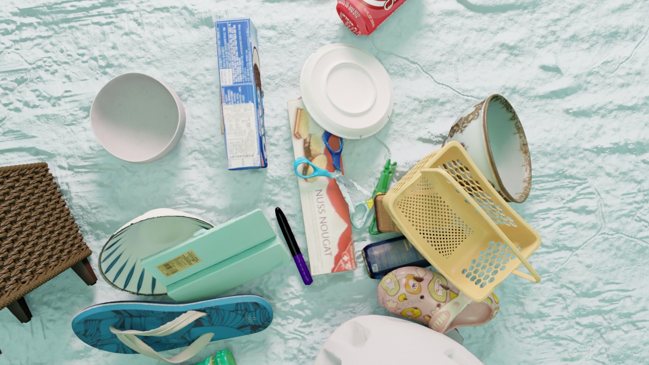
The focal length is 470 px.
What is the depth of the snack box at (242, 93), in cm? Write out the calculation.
Edges: (236, 19), (246, 168)
True size across the line of sight ≈ 23.1 cm
Size in the image = sqrt((246 - 236)^2 + (168 - 19)^2) = 149 px
Distance from the camera = focal length * true size / size in the image = 470 * 23.1 / 149 = 72.9 cm
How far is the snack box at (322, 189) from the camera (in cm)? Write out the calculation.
Edges: (301, 98), (323, 273)
True size across the line of sight ≈ 27.6 cm
Size in the image = sqrt((323 - 301)^2 + (273 - 98)^2) = 176 px
Distance from the camera = focal length * true size / size in the image = 470 * 27.6 / 176 = 73.7 cm
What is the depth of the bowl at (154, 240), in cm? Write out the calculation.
Edges: (176, 210), (120, 290)
True size across the line of sight ≈ 14.5 cm
Size in the image = sqrt((176 - 120)^2 + (290 - 210)^2) = 98 px
Distance from the camera = focal length * true size / size in the image = 470 * 14.5 / 98 = 69.5 cm
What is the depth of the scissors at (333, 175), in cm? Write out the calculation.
Edges: (295, 158), (372, 208)
True size across the line of sight ≈ 13.6 cm
Size in the image = sqrt((372 - 295)^2 + (208 - 158)^2) = 92 px
Distance from the camera = focal length * true size / size in the image = 470 * 13.6 / 92 = 69.5 cm
